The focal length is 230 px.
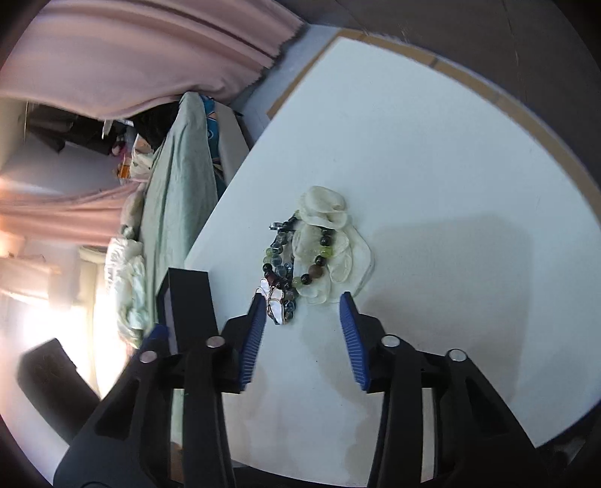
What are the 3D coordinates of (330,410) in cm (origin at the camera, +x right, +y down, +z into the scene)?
(2.2, 12.6, 13.6)

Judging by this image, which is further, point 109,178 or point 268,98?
point 109,178

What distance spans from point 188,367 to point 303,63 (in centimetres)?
141.9

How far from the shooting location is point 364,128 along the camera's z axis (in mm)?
153

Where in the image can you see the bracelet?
[319, 260]

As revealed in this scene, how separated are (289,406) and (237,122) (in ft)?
4.989

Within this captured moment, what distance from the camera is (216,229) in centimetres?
31.1

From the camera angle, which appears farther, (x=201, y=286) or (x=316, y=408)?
(x=201, y=286)

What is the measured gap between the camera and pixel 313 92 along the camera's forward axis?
0.202 meters

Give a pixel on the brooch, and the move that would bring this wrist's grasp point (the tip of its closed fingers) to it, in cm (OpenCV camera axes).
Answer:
(276, 297), offset (-2.1, 0.9, 5.1)

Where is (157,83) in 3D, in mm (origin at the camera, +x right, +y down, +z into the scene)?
(-896, -980, 979)

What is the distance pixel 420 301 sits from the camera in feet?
0.364

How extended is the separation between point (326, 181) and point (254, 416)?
0.833ft

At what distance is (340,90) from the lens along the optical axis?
0.573ft

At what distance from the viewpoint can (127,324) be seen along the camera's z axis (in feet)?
2.769

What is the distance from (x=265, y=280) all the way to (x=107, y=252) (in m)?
1.740

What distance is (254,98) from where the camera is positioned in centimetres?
135.0

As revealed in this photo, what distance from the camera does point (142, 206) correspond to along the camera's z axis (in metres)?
1.486
